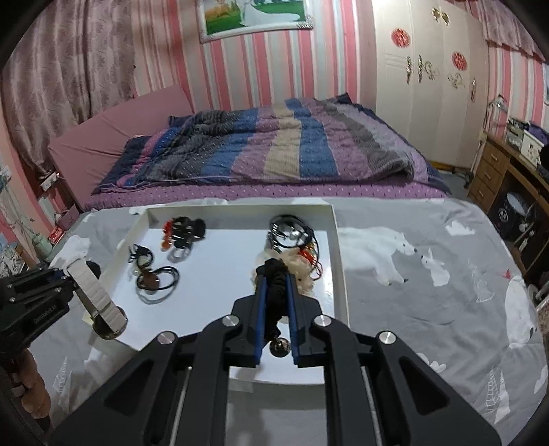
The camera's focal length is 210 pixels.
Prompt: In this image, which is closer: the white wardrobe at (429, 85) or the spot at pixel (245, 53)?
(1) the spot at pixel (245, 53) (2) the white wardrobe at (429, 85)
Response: 2

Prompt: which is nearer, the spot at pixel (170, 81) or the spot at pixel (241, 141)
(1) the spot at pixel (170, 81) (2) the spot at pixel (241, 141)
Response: 2

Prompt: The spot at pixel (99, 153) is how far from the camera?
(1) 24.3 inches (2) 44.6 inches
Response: 2

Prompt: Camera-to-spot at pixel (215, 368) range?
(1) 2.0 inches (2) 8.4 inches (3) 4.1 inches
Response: 1

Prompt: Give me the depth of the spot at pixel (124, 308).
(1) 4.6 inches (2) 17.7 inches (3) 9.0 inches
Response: 3

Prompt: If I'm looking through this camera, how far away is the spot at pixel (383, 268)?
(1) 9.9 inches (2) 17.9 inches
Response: 1

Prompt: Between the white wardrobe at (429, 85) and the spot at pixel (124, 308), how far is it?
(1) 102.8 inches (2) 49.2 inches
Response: 1

